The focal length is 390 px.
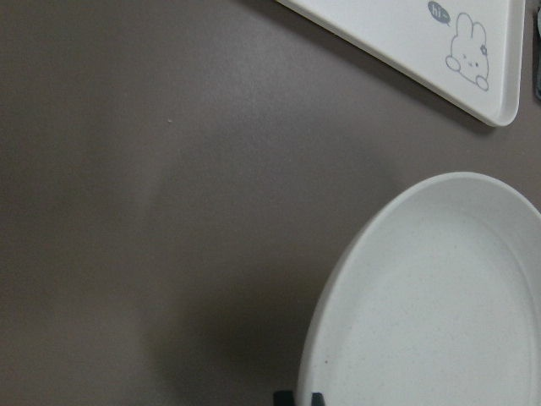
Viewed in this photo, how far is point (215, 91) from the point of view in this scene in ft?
0.74

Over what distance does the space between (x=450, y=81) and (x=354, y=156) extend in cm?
13.0

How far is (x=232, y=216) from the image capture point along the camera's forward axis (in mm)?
224

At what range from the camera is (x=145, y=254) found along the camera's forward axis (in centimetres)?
19.9

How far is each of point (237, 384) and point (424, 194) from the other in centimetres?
14.1

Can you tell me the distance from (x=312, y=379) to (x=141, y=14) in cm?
19.6

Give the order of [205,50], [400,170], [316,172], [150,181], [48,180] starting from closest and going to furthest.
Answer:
[48,180]
[150,181]
[205,50]
[316,172]
[400,170]

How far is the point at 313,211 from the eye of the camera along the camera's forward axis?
0.25m

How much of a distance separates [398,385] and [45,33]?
0.769 ft

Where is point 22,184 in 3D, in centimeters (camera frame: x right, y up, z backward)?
(-11.1, 0.9, -17.6)

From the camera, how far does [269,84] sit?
244mm

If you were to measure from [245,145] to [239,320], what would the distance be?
10.0cm

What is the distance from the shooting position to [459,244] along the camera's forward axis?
0.20 meters

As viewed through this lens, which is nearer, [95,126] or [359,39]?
[95,126]

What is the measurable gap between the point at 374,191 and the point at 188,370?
0.17 m

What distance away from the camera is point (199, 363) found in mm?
207

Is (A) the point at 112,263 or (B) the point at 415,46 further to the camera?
(B) the point at 415,46

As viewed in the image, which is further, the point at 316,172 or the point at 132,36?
the point at 316,172

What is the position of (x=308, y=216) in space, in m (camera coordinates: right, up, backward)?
(0.024, -0.007, -0.249)

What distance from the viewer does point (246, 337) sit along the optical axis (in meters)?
0.22

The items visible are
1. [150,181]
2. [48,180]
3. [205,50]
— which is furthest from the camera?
[205,50]

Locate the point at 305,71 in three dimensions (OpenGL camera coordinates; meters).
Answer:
(0.023, 0.088, -0.258)

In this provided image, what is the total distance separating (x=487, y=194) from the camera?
0.20 m
